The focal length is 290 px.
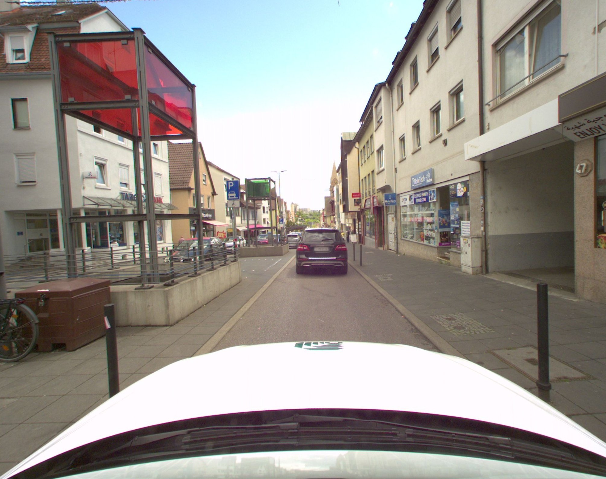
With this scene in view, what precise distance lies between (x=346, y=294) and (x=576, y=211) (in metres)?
4.72

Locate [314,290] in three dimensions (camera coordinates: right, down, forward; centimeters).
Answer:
(31, 132, 784)

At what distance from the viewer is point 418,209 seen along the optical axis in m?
13.4

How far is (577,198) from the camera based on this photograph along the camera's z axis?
5.06 metres

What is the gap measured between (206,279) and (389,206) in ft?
48.4

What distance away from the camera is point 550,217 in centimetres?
777

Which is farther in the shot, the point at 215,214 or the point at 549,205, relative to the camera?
the point at 215,214

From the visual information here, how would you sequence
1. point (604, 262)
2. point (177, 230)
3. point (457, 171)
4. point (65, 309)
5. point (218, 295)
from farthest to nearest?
point (177, 230) → point (457, 171) → point (218, 295) → point (604, 262) → point (65, 309)

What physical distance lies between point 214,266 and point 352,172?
88.7 feet

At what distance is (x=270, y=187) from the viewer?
20765 millimetres

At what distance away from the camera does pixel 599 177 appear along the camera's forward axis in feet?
15.6

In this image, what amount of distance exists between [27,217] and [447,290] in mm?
22088

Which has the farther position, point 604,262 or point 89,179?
point 89,179

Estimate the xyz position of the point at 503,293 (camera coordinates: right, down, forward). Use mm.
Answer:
(4145, 1098, 5938)

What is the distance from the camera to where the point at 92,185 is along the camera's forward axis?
16747 mm

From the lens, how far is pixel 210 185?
35.2 m

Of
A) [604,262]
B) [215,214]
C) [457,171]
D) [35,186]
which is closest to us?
[604,262]

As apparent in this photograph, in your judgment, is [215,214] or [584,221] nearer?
[584,221]

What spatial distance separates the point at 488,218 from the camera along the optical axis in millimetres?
7826

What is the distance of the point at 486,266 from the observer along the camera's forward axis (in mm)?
7955

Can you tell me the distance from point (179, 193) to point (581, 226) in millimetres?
29668

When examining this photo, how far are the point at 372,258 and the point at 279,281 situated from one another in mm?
7713

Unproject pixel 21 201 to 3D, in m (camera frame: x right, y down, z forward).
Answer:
(-14.83, -2.00, 16.11)
